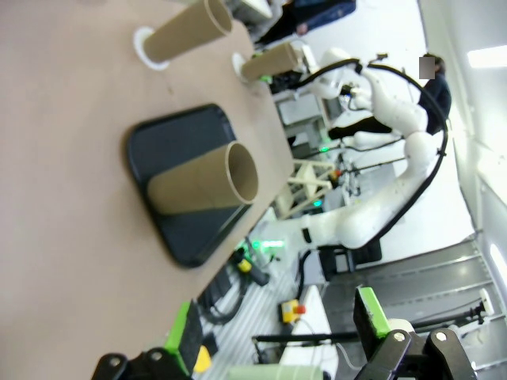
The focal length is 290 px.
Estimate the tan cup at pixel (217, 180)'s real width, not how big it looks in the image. 0.073 m
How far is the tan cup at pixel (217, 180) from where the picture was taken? 0.355 m
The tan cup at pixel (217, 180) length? 0.169 m
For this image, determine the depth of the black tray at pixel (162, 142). 0.478 m
